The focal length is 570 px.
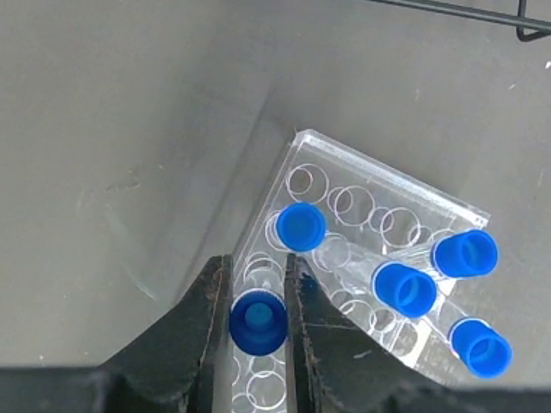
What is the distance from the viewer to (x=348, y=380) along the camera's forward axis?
2.86 inches

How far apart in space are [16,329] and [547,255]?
23.0 centimetres

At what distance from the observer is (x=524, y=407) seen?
33mm

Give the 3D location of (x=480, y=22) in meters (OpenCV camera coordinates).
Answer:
(0.086, -0.078, 0.240)

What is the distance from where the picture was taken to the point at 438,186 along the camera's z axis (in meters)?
0.244

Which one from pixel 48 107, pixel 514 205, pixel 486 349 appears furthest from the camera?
pixel 514 205

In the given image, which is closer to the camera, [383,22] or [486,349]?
[486,349]

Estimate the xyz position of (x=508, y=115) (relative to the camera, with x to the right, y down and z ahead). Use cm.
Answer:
(9.9, -3.9, 24.4)

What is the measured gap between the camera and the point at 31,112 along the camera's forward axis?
227 mm

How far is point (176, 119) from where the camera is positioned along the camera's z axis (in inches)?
9.14

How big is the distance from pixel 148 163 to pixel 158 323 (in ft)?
0.472

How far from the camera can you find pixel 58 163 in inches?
9.03

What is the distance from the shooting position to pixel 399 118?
0.788 ft

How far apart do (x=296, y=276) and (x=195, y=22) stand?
0.467 feet

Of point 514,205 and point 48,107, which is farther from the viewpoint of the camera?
point 514,205

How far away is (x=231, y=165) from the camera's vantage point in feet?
0.773

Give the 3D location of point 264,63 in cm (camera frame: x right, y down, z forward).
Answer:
(-0.5, -5.9, 23.3)

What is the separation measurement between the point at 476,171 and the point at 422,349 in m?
0.080

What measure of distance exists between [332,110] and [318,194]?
0.036 m

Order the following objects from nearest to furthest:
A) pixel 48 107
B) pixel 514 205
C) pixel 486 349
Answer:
pixel 486 349 → pixel 48 107 → pixel 514 205

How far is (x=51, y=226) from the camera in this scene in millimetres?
231

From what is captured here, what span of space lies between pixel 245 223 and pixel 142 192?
0.045 metres

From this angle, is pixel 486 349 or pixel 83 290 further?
pixel 83 290
